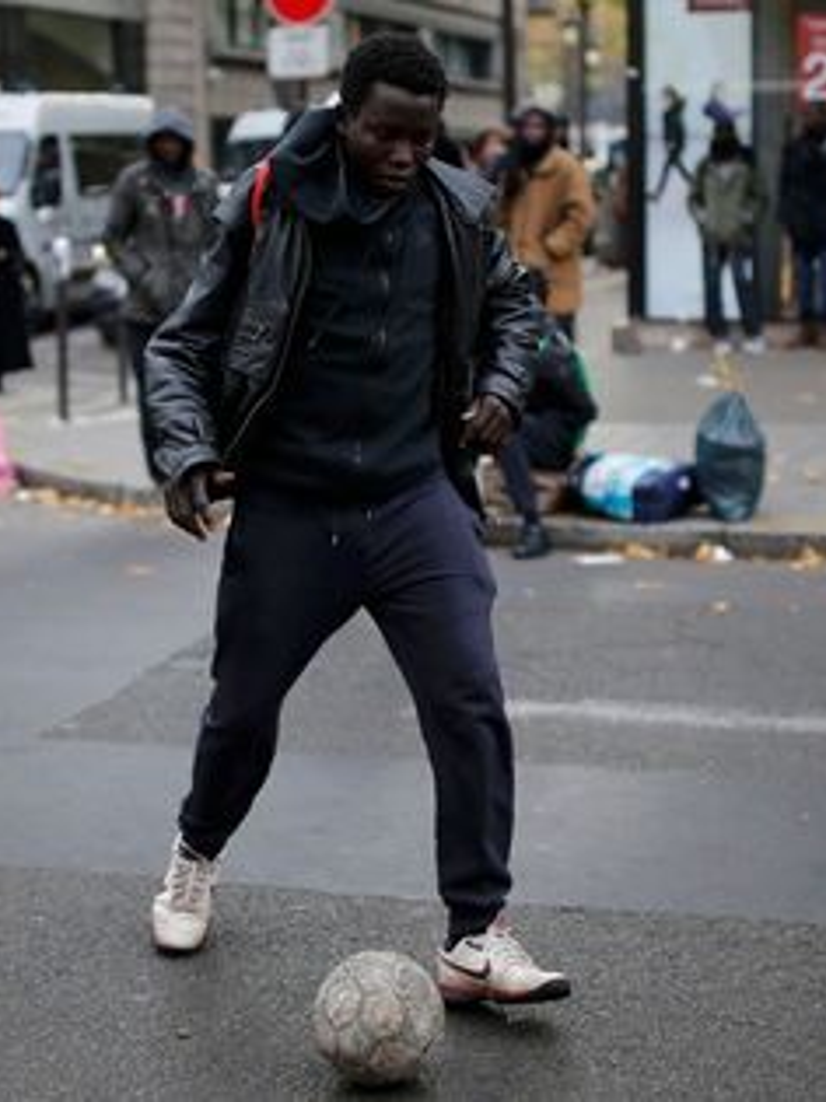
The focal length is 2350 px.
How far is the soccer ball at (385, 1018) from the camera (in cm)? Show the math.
Edge pixels: (376, 948), (376, 1088)
Actual size ~ 24.9 cm
Apparent size = 1088 - 948 = 140 px
Distance = focal length * actual size / apparent size = 2350 * 24.9 / 140 = 418.0 cm
